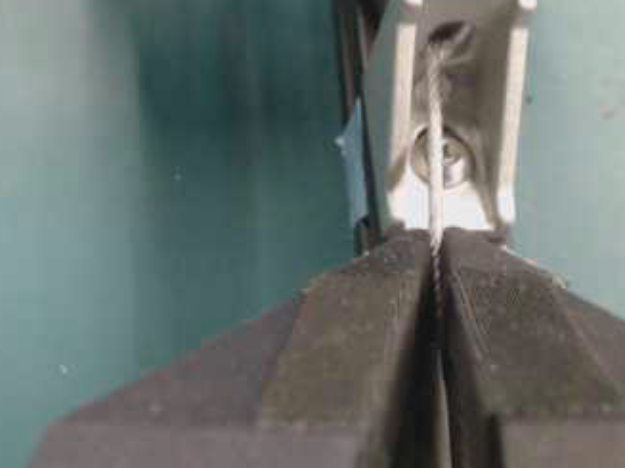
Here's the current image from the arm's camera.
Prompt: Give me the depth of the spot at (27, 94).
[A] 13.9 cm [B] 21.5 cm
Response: [B]

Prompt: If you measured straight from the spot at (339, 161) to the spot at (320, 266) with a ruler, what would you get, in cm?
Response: 2.1 cm

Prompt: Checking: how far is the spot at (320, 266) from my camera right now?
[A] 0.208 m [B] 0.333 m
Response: [A]

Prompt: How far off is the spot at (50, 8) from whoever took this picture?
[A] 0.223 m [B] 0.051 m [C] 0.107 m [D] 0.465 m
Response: [A]

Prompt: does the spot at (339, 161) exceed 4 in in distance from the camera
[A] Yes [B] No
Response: [A]

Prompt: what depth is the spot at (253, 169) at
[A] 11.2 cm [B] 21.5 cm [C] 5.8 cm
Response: [B]

